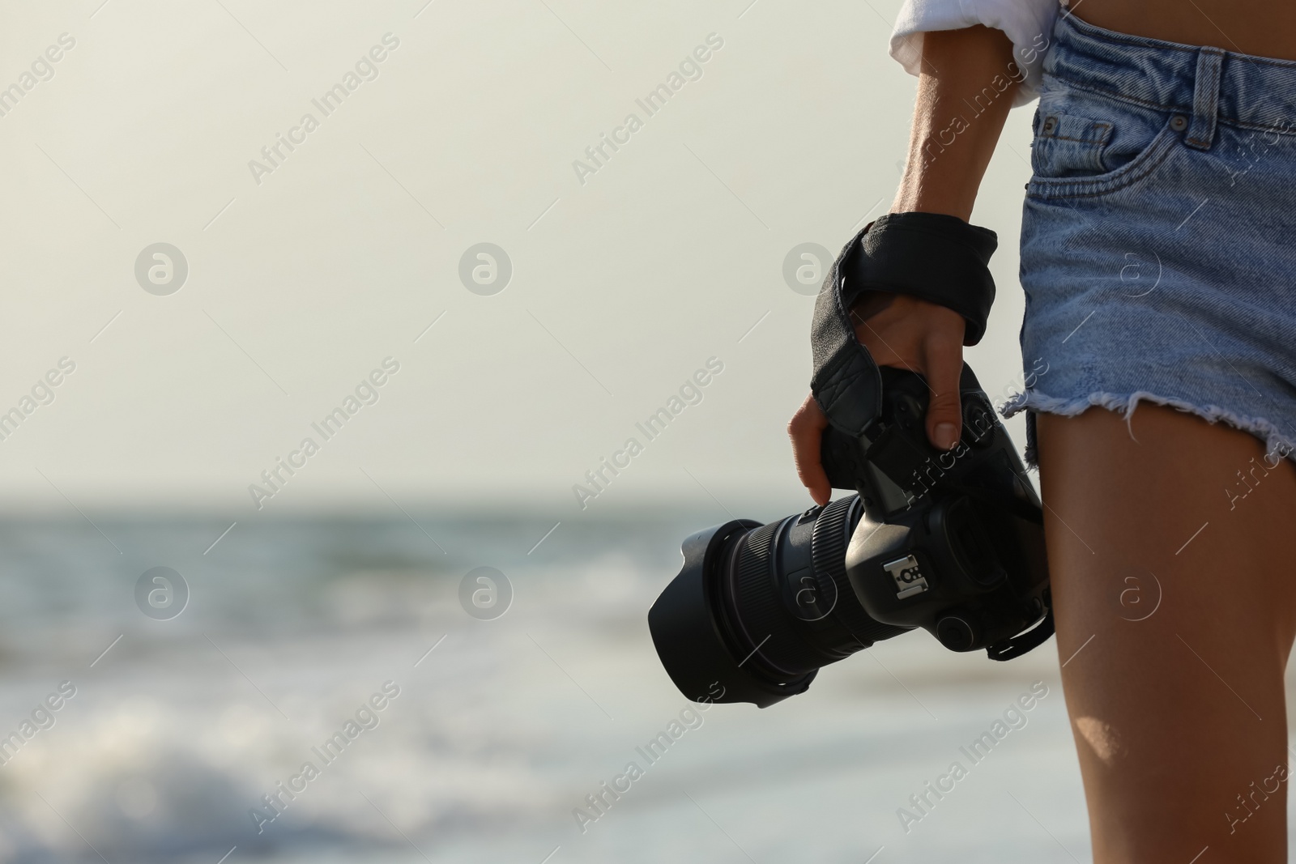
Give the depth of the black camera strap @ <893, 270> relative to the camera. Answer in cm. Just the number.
87.7
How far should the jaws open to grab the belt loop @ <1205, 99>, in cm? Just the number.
1.2
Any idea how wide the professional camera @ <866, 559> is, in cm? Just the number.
12.9
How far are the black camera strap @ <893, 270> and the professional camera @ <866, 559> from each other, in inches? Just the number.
6.1
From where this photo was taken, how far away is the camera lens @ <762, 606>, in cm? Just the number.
102.3
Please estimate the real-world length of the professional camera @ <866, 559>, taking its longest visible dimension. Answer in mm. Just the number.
210
